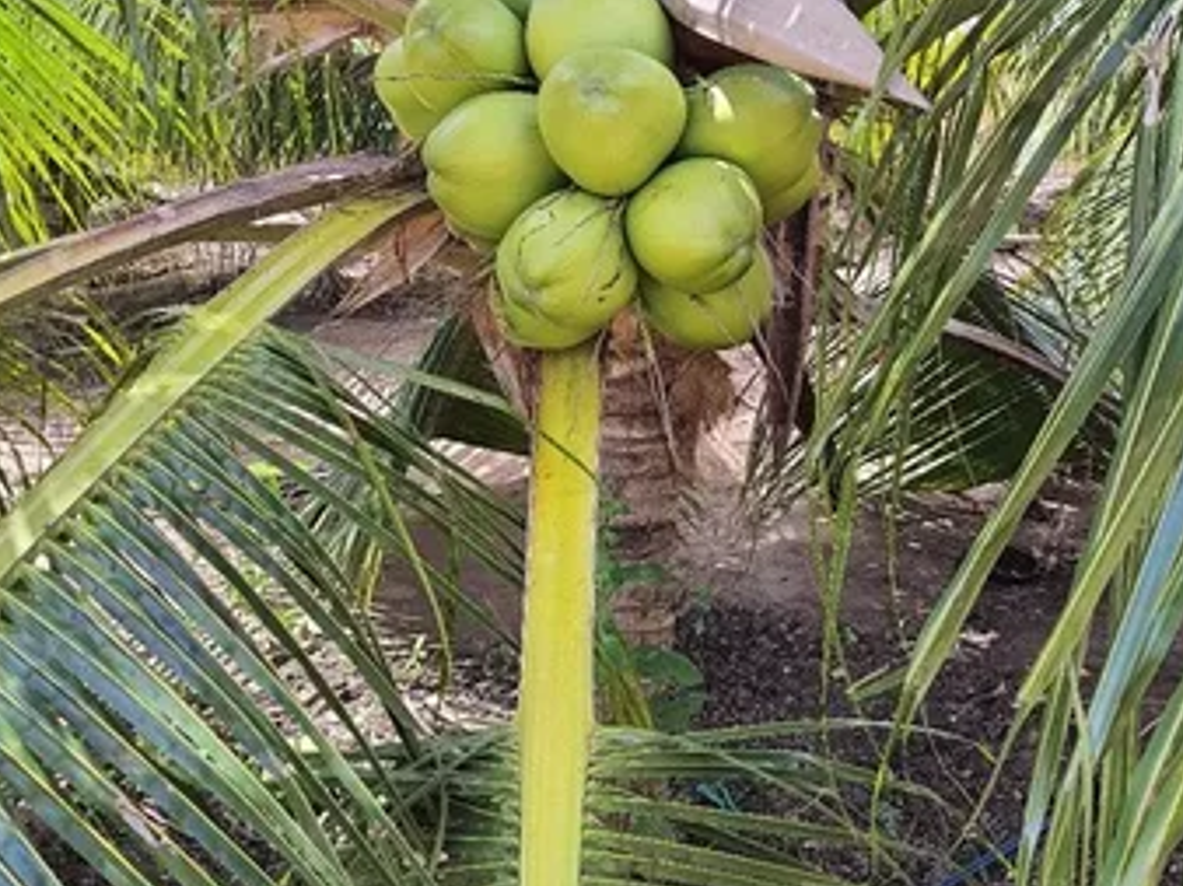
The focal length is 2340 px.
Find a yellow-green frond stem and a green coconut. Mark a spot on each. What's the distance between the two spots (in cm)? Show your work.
Yellow-green frond stem: pixel (551, 814), depth ≈ 267.6 cm
Green coconut: pixel (449, 57), depth ≈ 295.3 cm
Gap in the image plane ≈ 89.6 cm
Depth gap = 295.3 - 267.6 = 27.7 cm
Distance = sqrt(gap in the image plane^2 + depth gap^2) = sqrt(89.6^2 + 27.7^2) = 93.8 cm
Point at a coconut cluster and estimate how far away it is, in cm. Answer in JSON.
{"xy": [596, 117], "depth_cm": 280.1}
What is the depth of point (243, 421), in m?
2.95
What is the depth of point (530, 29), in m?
2.95
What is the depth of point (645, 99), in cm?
281.3
